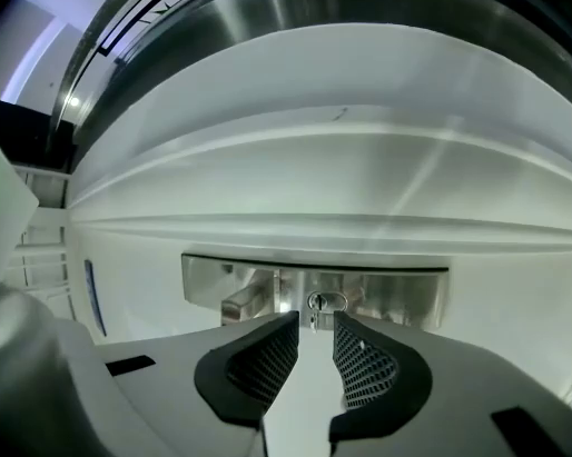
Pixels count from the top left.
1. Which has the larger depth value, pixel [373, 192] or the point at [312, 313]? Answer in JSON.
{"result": "point at [312, 313]"}
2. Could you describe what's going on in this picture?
A two-fingered gripper with black textured pads is reaching toward a shiny metal plate with a handle and a lock, mounted on a white panelled surface that looks like a door. The view is strongly curved by a wide-angle lens, with a bright strip of light in the upper left corner.
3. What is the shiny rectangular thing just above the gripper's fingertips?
It's a metal door plate with a lever handle and a lock on it.
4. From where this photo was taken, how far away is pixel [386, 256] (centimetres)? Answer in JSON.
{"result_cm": 14.0}
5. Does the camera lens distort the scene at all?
Yes, straight edges bow into curves, as with a fisheye lens, and the picture looks a bit soft.
